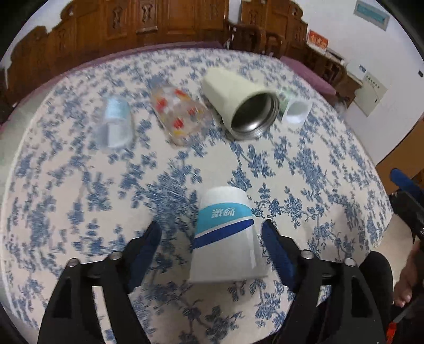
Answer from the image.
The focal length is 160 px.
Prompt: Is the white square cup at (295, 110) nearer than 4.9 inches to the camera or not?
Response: no

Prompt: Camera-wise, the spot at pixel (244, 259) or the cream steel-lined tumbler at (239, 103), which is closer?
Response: the spot at pixel (244, 259)

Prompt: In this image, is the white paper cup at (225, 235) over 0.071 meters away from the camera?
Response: yes

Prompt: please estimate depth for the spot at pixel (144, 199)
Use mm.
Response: about 188 millimeters

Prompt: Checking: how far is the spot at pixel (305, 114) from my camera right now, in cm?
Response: about 28.7 centimeters

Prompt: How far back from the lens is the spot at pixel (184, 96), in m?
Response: about 0.205 meters

